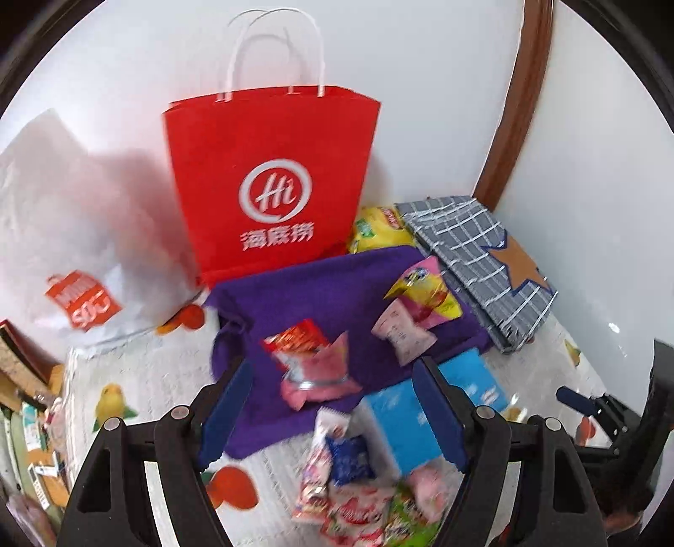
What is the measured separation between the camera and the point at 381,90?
0.313 m

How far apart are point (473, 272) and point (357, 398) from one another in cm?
31.0

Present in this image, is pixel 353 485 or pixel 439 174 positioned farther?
pixel 439 174

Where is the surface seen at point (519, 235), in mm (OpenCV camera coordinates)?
(505, -155, 549)

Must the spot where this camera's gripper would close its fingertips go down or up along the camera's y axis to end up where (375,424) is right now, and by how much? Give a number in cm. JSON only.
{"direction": "down", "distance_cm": 8.5}

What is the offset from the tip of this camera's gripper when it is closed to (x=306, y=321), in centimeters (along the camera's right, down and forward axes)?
(-3.2, 0.1, 19.8)

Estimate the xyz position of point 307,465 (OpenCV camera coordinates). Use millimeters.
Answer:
(-23, 163, 204)

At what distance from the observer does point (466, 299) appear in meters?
0.368

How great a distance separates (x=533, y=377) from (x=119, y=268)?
57.9 cm

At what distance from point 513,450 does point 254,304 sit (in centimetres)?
34.1

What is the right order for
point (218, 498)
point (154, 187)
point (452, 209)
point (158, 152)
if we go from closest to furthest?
1. point (218, 498)
2. point (158, 152)
3. point (154, 187)
4. point (452, 209)

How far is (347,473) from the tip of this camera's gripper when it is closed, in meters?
0.143

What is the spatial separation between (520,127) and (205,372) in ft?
2.628

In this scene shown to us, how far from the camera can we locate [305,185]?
0.939ft

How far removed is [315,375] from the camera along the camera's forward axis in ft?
0.785

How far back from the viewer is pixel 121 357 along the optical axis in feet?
0.870

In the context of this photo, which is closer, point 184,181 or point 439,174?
point 184,181

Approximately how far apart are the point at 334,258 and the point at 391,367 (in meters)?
0.179

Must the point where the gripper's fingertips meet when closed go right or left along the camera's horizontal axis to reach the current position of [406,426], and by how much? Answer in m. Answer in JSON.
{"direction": "right", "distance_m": 0.068}

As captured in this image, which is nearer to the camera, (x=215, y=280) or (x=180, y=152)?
(x=180, y=152)

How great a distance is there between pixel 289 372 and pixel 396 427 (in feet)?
0.379

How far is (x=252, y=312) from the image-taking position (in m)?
0.343

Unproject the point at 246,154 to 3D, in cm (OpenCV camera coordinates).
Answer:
(-8.8, -14.3, 22.9)

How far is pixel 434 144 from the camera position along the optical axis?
43.8cm

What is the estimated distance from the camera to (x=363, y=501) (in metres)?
0.189

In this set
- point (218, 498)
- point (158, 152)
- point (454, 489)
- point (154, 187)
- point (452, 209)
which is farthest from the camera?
point (452, 209)

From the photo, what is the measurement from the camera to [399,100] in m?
0.339
